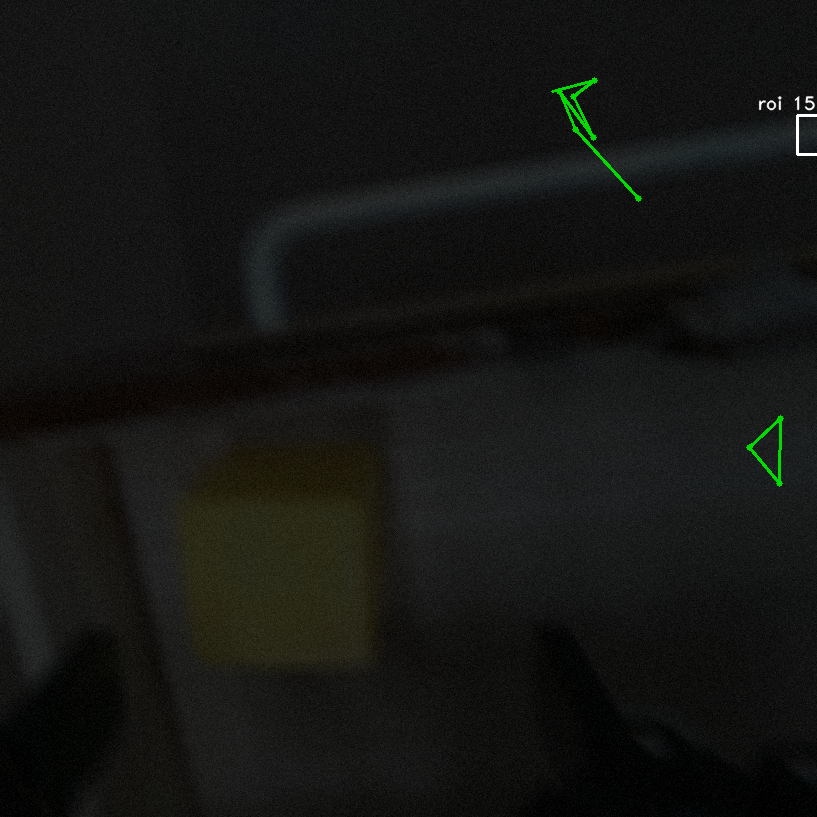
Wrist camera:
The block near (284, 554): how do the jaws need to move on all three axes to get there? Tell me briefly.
1.2 cm left, 1.5 cm up and 1.6 cm forward from the fingertips.

